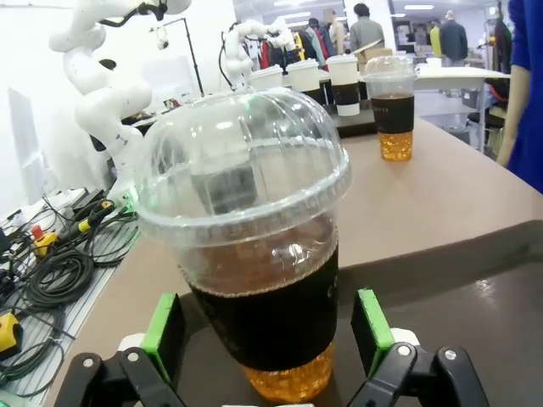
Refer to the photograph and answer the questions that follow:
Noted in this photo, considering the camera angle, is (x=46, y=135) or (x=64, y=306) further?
(x=46, y=135)

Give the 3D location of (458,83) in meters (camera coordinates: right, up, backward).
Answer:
(1.278, 0.882, -1.706)

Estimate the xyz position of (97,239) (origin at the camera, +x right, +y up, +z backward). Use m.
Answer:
(-0.513, -0.080, -0.801)

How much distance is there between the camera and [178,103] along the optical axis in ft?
7.815

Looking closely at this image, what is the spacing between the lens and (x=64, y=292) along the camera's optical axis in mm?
553

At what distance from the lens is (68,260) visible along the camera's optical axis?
676mm

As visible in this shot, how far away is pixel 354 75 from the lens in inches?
30.03

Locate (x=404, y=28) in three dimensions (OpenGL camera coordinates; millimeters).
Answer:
(2657, 3692, -5001)

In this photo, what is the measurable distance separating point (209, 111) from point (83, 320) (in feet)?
1.899

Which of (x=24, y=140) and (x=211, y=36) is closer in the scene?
(x=24, y=140)

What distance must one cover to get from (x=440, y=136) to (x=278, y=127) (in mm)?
600

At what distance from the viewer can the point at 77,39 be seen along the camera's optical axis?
28.18 inches

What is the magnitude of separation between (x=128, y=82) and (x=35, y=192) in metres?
0.445

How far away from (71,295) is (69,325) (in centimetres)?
8.1

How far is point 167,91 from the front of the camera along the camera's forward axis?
2457 millimetres

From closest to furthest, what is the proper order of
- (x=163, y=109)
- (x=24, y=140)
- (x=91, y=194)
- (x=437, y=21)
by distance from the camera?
(x=24, y=140), (x=91, y=194), (x=163, y=109), (x=437, y=21)

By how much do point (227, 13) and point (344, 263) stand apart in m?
4.313

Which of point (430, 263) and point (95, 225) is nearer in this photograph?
point (430, 263)

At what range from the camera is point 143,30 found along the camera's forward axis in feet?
7.655

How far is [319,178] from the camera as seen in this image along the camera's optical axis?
0.103 meters

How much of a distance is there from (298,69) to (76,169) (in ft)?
10.508

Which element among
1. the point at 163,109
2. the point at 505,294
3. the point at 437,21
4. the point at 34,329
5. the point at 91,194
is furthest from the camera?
the point at 437,21

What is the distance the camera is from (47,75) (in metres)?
2.397
